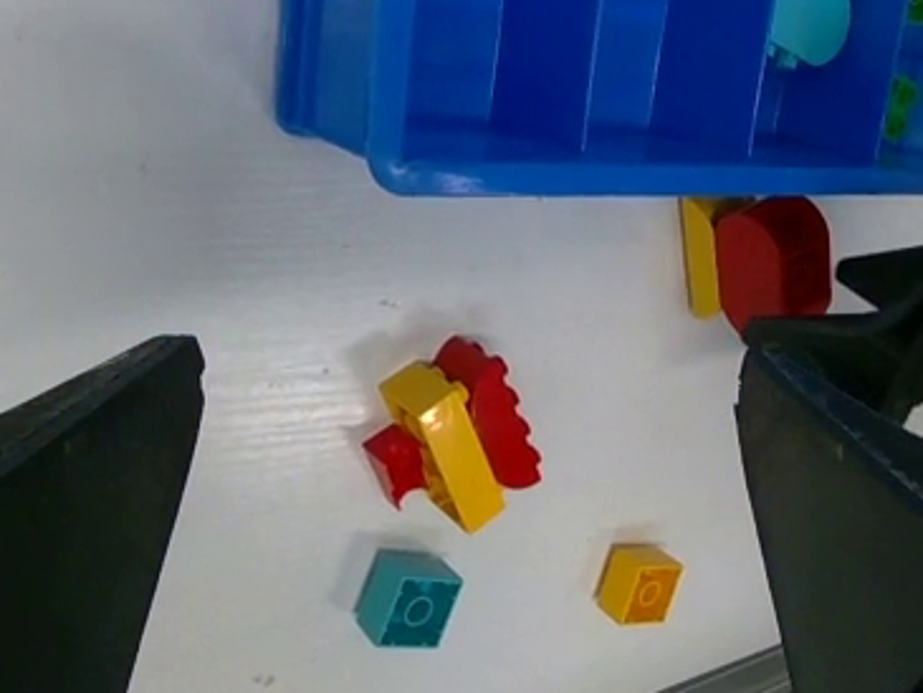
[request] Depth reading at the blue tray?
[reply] 372 millimetres.
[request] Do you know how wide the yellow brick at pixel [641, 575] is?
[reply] 38 millimetres.
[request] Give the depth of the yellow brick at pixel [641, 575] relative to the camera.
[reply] 484 millimetres.
